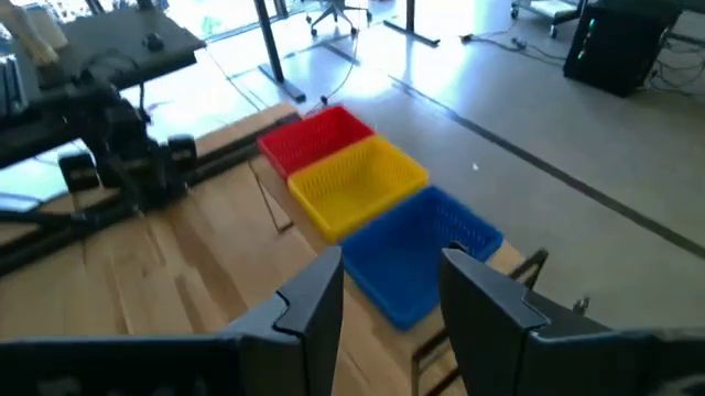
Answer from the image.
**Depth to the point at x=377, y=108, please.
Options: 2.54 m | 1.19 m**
2.54 m

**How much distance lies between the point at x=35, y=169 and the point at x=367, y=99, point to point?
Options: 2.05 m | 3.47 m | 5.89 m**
2.05 m

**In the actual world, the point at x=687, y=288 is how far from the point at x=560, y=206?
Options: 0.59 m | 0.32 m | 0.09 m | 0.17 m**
0.59 m

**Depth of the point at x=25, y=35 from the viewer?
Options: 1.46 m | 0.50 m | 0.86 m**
0.86 m

